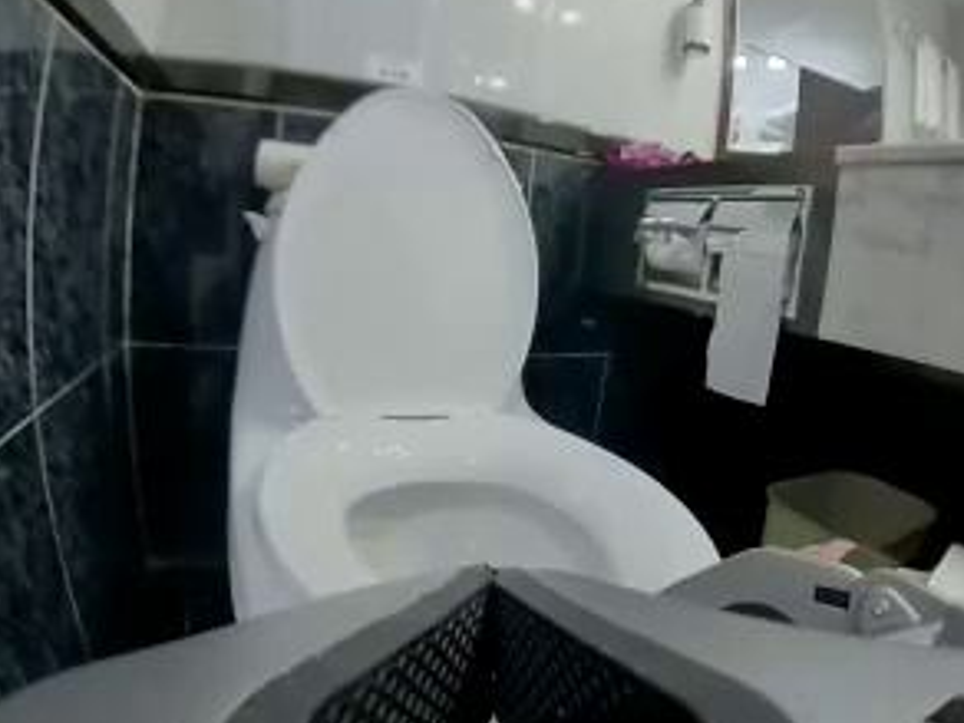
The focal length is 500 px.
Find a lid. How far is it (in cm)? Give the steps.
Position in the image: (404, 245)
Edge pixels: (275, 252), (536, 252)
Apparent size = 536 - 275 = 261 px
Physical size ≈ 35.0 cm
Distance = focal length · physical size / apparent size = 500 · 35.0 / 261 = 67.0 cm
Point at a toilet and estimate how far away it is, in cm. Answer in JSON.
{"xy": [387, 444], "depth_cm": 54.0}
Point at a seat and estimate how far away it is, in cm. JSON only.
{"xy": [364, 503], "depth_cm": 48.9}
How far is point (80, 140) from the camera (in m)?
0.466
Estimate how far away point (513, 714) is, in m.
0.088
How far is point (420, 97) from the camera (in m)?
0.655
